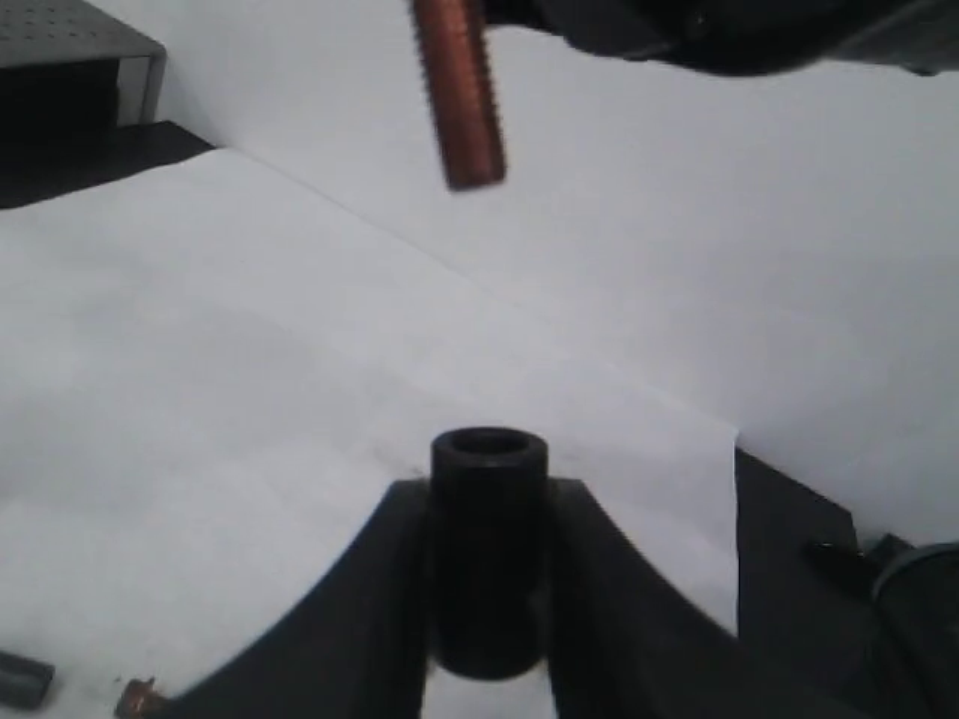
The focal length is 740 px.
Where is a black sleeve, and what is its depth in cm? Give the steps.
Pixel: (486, 547)
Edges: (488, 427), (488, 680)
Size in the image = 680 - 427 = 253 px
Real size ~ 3.6 cm
Depth = focal length * real size / size in the image = 740 * 3.6 / 253 = 10.5 cm
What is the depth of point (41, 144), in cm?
60.9
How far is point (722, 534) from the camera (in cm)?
55.3
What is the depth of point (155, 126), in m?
0.717
